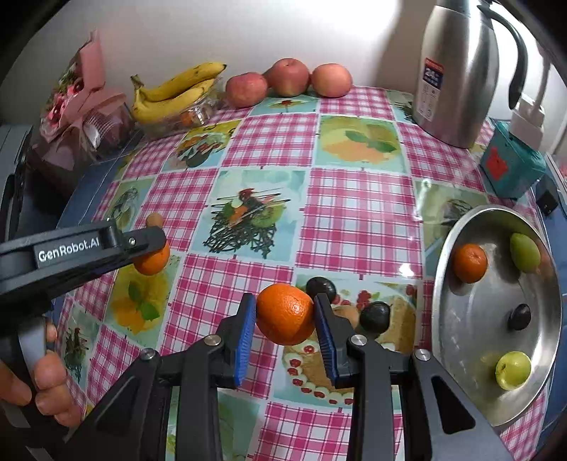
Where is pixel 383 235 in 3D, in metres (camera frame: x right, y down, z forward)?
(0.098, -0.008, 0.195)

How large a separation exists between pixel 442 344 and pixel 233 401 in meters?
0.191

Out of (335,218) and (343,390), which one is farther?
(335,218)

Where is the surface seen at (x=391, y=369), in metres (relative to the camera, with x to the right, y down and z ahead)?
(0.040, 0.046, 0.064)

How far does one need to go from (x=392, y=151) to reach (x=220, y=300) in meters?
0.268

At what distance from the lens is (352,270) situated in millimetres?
188

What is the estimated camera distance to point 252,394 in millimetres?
155

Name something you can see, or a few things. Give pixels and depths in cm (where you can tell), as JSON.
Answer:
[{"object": "steel thermos jug", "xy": [457, 71]}, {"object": "dark plum", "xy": [519, 316]}, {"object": "teal box", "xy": [510, 167]}, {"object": "wrapped pink package", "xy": [82, 106]}, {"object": "steel bowl", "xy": [443, 270], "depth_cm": 13.8}]

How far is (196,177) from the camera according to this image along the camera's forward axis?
27.9cm

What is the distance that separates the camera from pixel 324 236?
20.6 cm

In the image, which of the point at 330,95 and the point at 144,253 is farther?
the point at 330,95

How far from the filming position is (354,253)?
0.194 meters

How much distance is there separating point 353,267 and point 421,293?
0.070 meters

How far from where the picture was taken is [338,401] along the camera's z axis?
140 millimetres

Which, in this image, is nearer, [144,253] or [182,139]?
[144,253]

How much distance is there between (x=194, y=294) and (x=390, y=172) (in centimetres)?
25.6

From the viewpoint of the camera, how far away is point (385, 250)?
189 mm

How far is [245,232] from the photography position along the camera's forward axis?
0.740 ft
